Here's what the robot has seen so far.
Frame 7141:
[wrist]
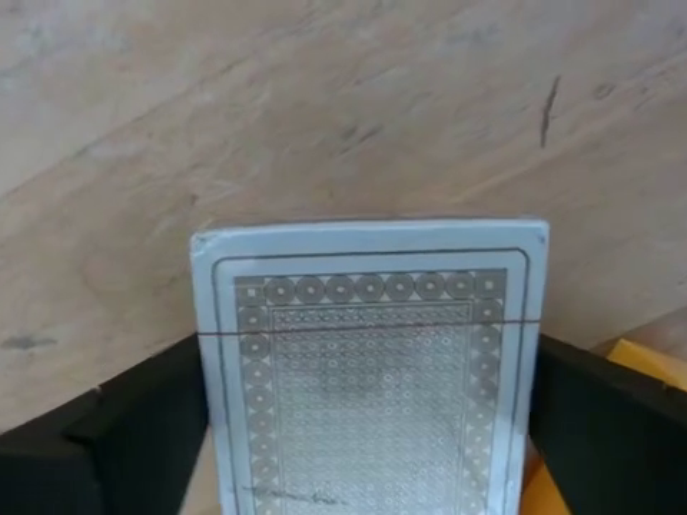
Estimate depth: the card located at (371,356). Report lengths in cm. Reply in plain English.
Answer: Somewhere near 8.9 centimetres.
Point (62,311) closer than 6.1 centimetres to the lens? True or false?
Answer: False
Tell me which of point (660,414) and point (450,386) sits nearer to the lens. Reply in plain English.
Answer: Point (660,414), it seems.
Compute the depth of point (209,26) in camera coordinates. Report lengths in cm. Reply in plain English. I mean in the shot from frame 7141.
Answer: Its depth is about 9.0 centimetres.
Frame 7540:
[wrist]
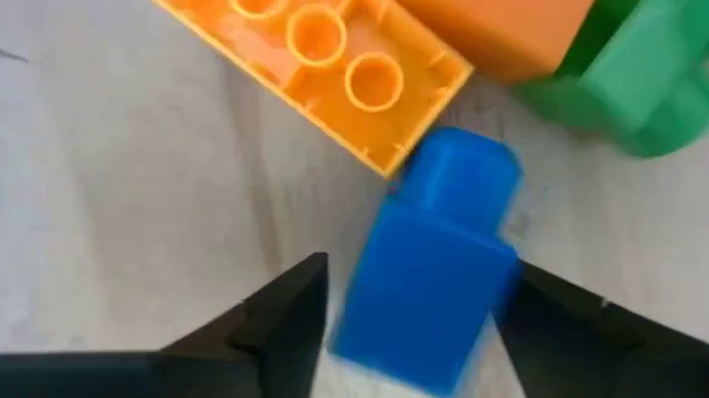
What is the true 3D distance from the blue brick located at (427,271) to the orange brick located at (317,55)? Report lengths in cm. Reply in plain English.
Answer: Straight line: 5.1 centimetres.
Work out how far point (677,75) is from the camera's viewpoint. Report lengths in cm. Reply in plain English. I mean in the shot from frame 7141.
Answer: It's about 9.4 centimetres away.
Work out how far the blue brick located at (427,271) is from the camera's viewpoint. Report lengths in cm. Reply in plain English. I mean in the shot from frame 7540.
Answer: The blue brick located at (427,271) sits about 8.2 centimetres away.
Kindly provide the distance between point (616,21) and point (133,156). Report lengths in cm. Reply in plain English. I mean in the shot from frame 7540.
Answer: About 12.4 centimetres apart.
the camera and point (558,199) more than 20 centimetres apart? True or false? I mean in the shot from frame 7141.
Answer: False
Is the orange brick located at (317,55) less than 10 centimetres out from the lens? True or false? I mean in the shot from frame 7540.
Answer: True
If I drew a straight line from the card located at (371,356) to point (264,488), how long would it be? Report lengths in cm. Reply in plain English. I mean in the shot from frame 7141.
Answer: I'd say 3.8 centimetres.
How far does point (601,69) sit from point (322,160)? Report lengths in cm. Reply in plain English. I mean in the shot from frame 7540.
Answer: Just about 7.0 centimetres.
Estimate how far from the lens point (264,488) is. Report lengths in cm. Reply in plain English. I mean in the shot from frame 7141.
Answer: 9.7 centimetres or so.
